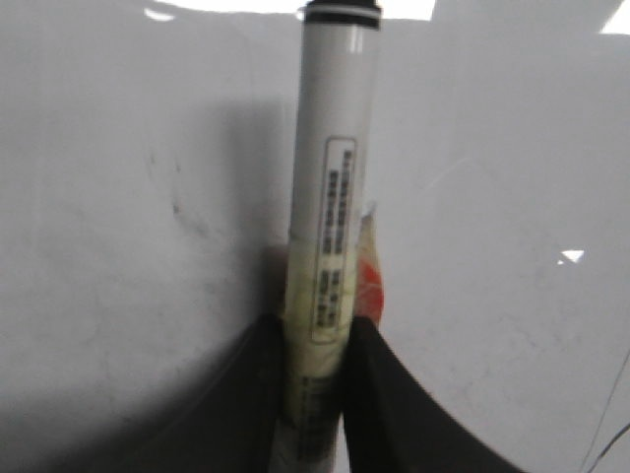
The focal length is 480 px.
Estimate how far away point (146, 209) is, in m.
0.104
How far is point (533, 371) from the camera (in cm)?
13.3
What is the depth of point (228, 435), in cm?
6.8
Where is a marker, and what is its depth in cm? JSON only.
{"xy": [340, 36], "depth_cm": 7.9}
